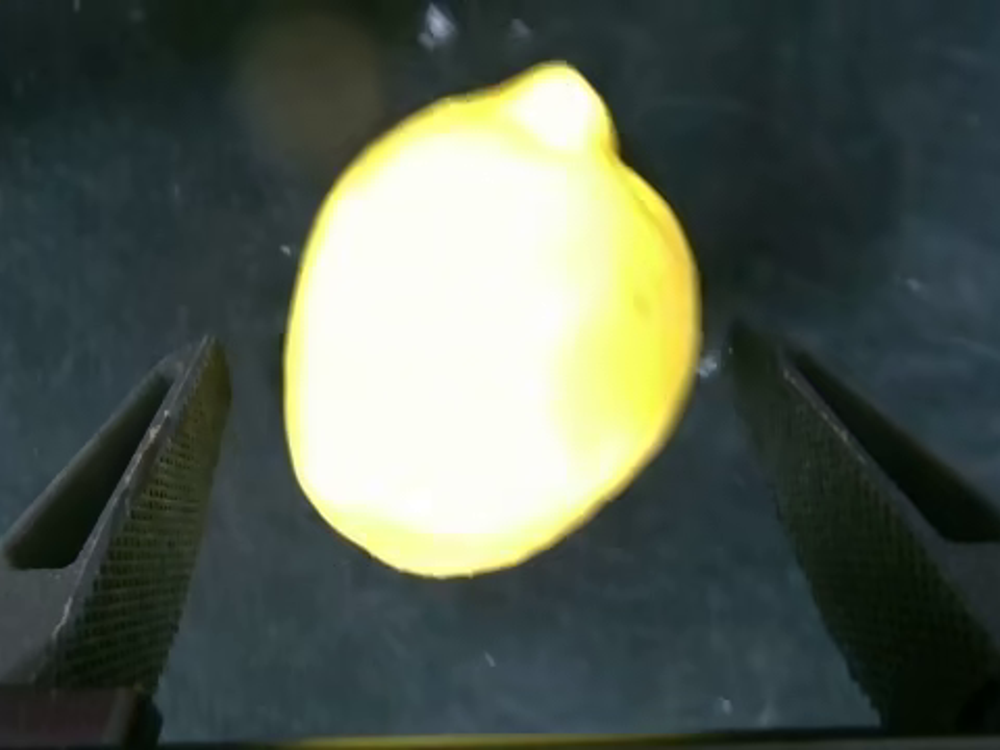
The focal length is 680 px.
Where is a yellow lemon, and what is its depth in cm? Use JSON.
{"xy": [490, 336], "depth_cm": 9.3}
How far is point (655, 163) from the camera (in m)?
0.134
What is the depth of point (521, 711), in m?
0.187
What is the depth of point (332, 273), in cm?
9.9
